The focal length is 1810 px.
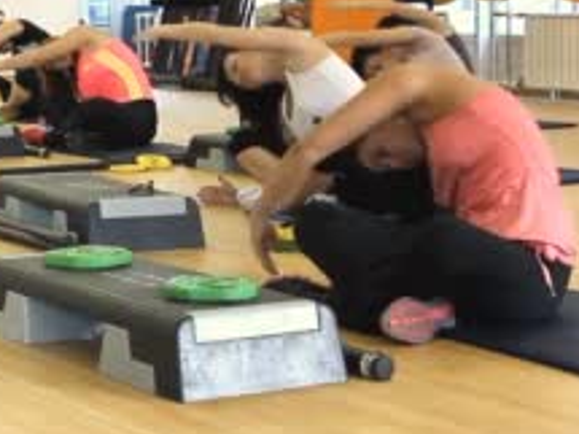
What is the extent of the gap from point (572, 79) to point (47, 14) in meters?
5.43

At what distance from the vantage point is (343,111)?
3899 millimetres

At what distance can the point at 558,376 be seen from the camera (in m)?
3.88

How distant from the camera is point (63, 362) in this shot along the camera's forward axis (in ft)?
13.3

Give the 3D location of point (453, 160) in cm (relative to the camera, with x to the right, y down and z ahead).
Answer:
(38, -13, 416)

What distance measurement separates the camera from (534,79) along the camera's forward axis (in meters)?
13.0

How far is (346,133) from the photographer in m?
3.86

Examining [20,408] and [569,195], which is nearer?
[20,408]

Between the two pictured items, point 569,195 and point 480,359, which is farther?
point 569,195

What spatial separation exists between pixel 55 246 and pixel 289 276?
100 centimetres

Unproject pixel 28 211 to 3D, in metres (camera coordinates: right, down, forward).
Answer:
(-0.89, -0.02, 6.11)

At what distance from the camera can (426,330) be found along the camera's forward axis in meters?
4.20

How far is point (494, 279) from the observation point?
4138 millimetres

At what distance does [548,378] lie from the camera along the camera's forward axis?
386 cm

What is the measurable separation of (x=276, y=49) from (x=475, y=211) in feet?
3.71

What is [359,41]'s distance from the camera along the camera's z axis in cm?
545

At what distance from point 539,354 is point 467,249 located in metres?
0.28

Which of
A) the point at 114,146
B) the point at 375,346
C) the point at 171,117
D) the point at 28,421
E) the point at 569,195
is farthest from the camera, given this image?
the point at 171,117

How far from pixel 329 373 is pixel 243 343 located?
218mm

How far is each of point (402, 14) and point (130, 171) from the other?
1534 mm

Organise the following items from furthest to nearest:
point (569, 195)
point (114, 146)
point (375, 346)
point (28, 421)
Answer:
point (114, 146) > point (569, 195) > point (375, 346) > point (28, 421)

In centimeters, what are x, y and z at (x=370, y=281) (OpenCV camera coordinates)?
(19, 15, 423)

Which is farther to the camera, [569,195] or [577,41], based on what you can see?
[577,41]
